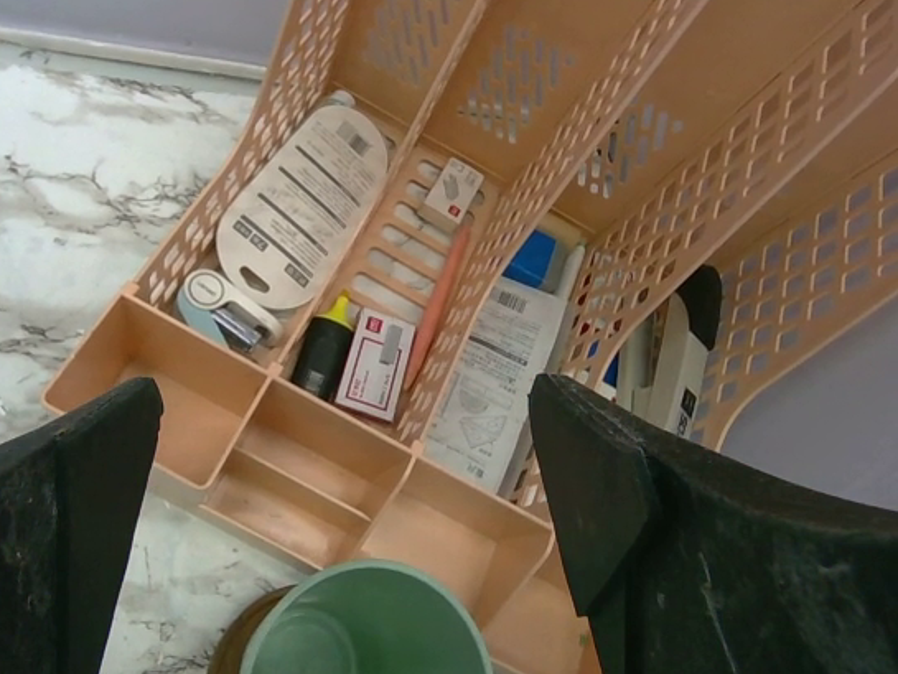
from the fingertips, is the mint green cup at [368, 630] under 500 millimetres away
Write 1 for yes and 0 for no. 1
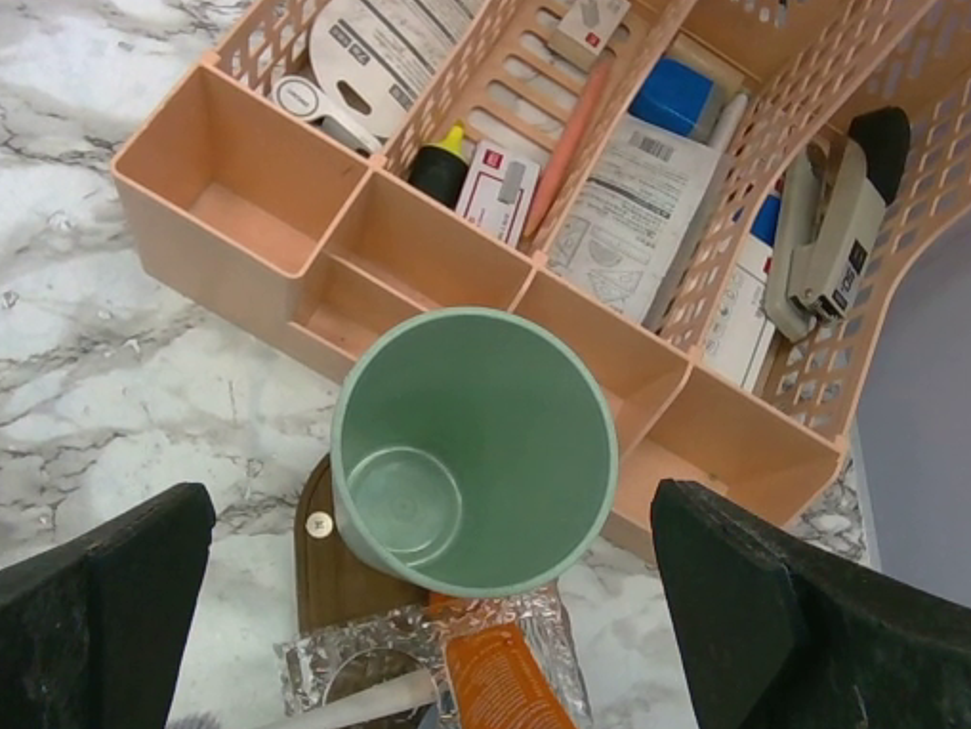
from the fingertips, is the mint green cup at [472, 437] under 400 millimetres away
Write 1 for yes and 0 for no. 1
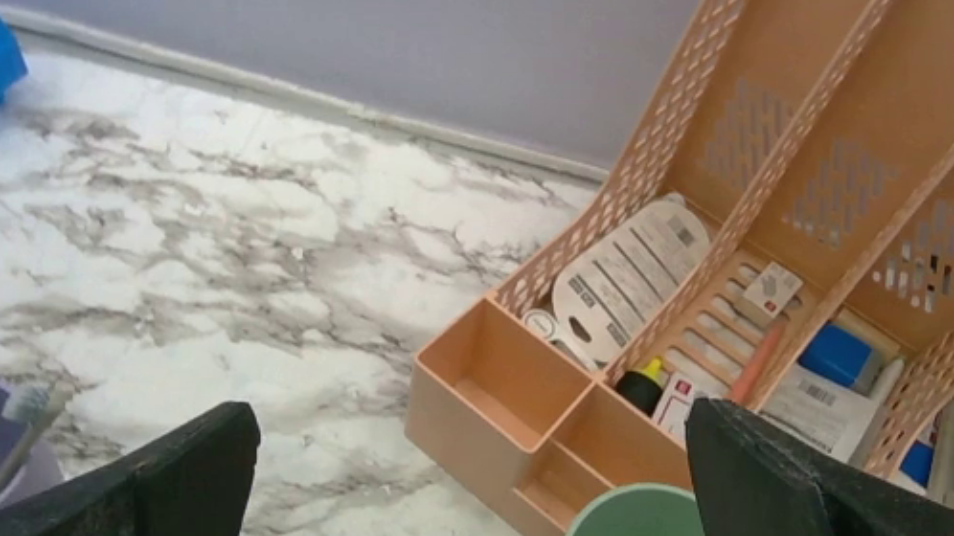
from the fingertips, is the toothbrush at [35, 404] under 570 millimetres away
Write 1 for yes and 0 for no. 1
